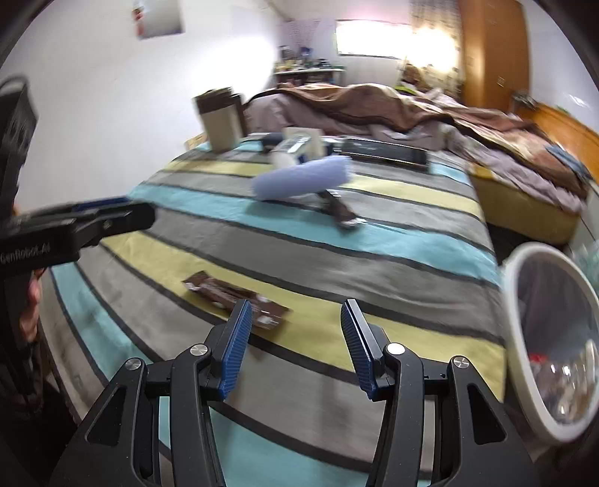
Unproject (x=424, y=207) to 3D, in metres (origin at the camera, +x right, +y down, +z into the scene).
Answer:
(0.150, -0.047, 0.232)

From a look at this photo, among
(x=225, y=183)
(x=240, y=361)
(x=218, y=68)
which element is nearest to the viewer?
(x=240, y=361)

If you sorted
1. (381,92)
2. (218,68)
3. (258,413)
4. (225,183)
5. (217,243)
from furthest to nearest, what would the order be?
1. (218,68)
2. (381,92)
3. (225,183)
4. (217,243)
5. (258,413)

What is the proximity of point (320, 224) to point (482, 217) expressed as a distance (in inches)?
8.19

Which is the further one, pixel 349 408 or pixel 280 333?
pixel 280 333

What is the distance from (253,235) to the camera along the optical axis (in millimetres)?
228

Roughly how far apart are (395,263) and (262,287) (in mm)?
111

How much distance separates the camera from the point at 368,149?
35.3 centimetres

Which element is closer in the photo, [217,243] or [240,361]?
[240,361]

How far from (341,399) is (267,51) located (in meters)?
2.855

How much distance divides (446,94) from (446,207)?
8.745 ft

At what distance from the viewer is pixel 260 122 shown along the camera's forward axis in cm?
74.6

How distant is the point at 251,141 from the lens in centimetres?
46.0

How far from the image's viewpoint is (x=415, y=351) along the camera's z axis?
0.126 m

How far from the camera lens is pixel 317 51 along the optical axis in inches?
79.54

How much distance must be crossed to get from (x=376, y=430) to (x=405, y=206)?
0.224 meters

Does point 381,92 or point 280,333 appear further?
point 381,92

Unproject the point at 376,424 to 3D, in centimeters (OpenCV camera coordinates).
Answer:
(4.7, 9.9, 9.6)

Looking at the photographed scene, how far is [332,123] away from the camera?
762 millimetres

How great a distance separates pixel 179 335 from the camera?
0.493 feet

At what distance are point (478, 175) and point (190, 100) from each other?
1.780 meters

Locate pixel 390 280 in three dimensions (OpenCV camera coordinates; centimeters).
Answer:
(7.6, 2.5, 16.8)

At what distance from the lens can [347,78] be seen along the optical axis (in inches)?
85.32
